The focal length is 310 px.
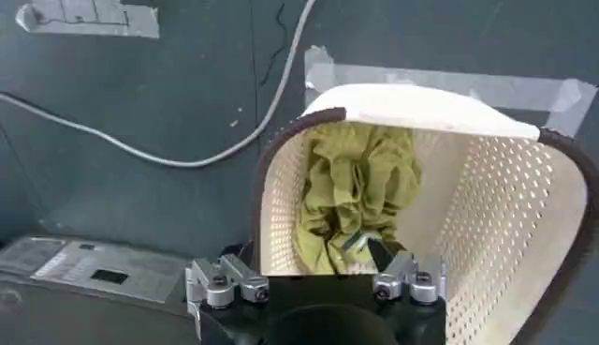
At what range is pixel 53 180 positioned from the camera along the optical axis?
25.25 inches

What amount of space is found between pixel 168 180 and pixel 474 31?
55.5 cm

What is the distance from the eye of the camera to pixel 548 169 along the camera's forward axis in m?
0.299

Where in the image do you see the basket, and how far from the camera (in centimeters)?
(504, 202), 38.1 centimeters

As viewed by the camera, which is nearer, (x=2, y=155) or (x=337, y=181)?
(x=337, y=181)

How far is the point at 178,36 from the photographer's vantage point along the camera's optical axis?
0.463m

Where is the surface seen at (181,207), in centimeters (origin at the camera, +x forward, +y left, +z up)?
(62.0, 24.0, -6.2)

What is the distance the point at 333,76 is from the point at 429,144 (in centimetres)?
18.0

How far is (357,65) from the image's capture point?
0.441 meters

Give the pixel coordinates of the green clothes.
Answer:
[355, 193]

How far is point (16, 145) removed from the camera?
0.612 m

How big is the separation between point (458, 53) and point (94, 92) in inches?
22.84

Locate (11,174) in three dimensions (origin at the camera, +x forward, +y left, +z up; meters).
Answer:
(0.651, 0.612, 0.004)

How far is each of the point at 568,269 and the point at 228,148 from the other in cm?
47.0

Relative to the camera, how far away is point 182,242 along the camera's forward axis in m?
0.667

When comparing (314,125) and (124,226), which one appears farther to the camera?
(124,226)

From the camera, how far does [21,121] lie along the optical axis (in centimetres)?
58.3

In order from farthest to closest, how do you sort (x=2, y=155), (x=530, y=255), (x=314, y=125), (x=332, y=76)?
(x=2, y=155)
(x=332, y=76)
(x=530, y=255)
(x=314, y=125)

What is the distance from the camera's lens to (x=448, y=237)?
1.699ft
